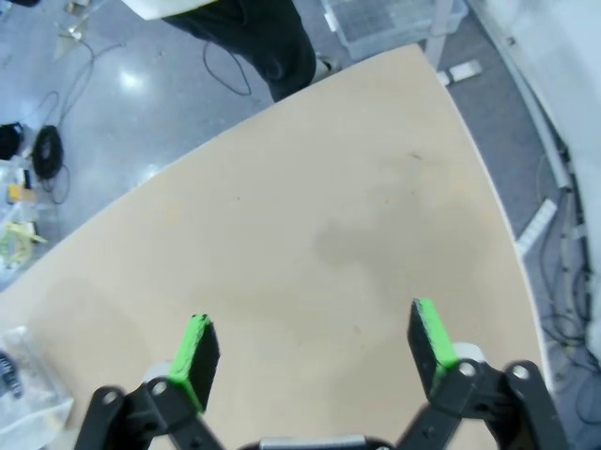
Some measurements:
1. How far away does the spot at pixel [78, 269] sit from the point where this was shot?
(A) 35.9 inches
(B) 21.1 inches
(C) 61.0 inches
(B) 21.1 inches
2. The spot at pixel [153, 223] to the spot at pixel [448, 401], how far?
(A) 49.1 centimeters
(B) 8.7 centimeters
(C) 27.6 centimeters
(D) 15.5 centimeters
(A) 49.1 centimeters
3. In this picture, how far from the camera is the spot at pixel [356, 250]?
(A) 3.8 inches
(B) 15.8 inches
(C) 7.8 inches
(B) 15.8 inches
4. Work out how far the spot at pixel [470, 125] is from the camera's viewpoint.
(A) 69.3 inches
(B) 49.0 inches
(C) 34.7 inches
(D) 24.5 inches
(B) 49.0 inches
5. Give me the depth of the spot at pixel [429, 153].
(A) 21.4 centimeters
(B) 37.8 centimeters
(B) 37.8 centimeters
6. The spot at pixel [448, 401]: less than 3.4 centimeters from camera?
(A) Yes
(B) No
(B) No
